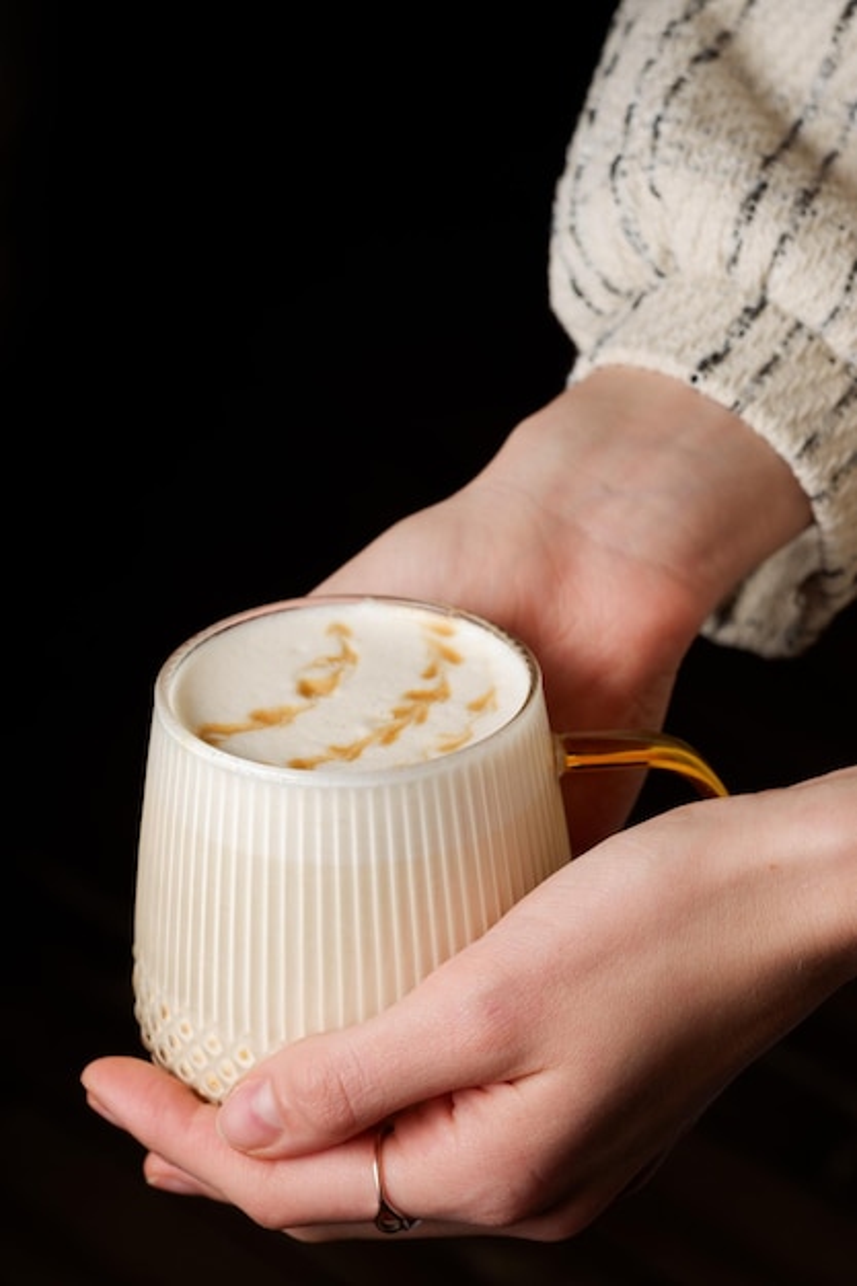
> The silver ring — how long is it?
(a) 1.7 inches (b) 0.9 inches
b
> Let me know the depth of the glass rim.
(a) 33.8 inches (b) 57.1 inches (c) 20.0 inches (d) 11.8 inches
c
> Exceeds 4 inches in width: the glass mug at 340,818?
(a) No (b) Yes
a
> What's your best estimate of how long the glass rim is?
(a) 6.1 inches (b) 1.5 inches (c) 0.7 inches (d) 3.0 inches
d
